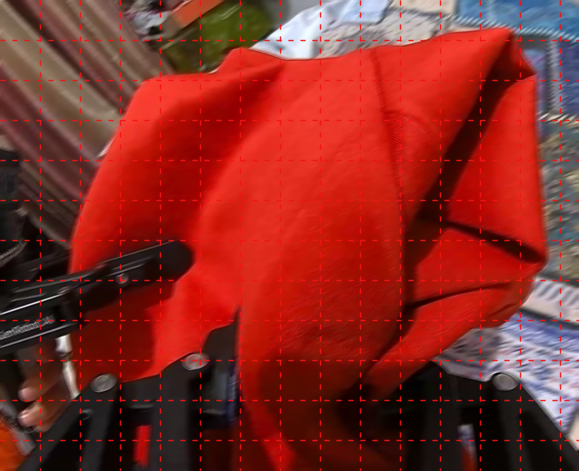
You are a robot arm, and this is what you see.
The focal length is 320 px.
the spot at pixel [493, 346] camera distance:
19.6 centimeters
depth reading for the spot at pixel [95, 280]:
12.8 centimeters
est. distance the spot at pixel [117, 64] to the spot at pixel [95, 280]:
175.1 centimeters
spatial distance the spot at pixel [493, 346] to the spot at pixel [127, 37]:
191.4 centimeters
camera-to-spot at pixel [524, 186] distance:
7.4 centimeters
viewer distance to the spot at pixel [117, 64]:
133.5 centimeters
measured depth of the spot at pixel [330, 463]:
7.3 centimeters
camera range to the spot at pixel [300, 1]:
128.9 centimeters
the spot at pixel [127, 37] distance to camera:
129.4 centimeters
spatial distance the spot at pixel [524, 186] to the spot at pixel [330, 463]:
10.0 centimeters
